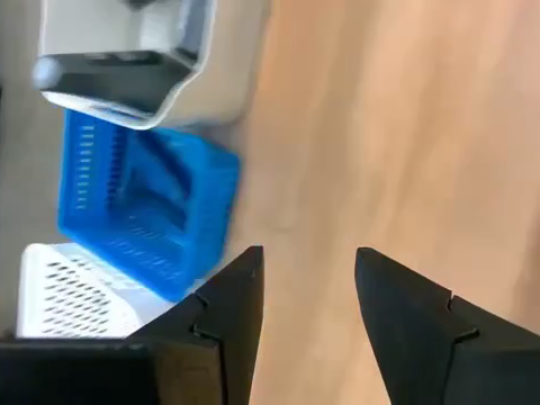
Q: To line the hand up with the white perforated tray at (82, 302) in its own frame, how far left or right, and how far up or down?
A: 19.3 centimetres to the left, 14.7 centimetres down.
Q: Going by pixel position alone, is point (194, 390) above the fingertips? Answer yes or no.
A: No.
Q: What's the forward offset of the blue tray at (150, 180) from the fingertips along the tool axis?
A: 21.5 centimetres.
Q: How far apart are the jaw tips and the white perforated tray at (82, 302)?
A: 31.1 centimetres.
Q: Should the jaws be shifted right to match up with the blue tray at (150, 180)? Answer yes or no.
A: No.
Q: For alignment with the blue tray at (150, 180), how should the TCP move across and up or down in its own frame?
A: 12.3 centimetres to the left, 3.4 centimetres down.
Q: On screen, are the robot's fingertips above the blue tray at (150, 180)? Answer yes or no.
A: No.
